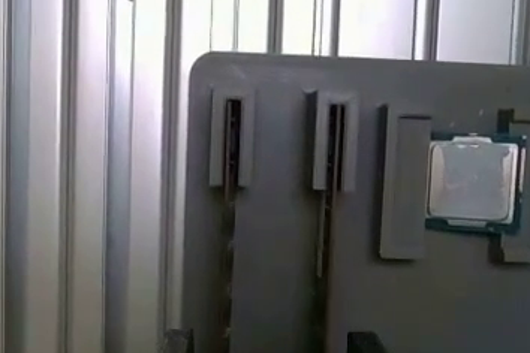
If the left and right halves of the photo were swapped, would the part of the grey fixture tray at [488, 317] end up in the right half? No
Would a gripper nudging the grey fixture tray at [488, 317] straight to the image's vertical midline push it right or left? Left
